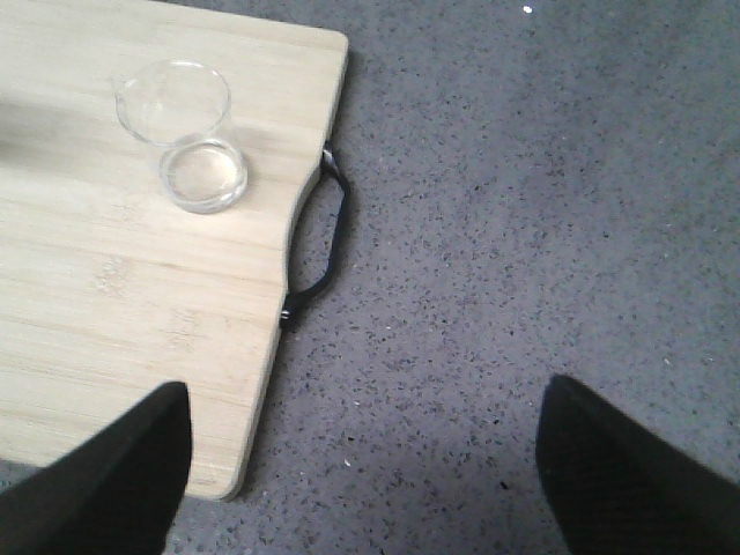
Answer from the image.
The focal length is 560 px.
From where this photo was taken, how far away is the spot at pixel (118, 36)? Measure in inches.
That's 14 in.
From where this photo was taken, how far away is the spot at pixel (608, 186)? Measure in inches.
That's 13 in.
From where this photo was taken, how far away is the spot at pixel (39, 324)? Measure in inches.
That's 10 in.
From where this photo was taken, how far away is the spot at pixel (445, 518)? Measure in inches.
That's 10 in.
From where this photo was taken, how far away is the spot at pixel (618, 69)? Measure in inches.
That's 15 in.
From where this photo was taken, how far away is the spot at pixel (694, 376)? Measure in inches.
That's 11 in.
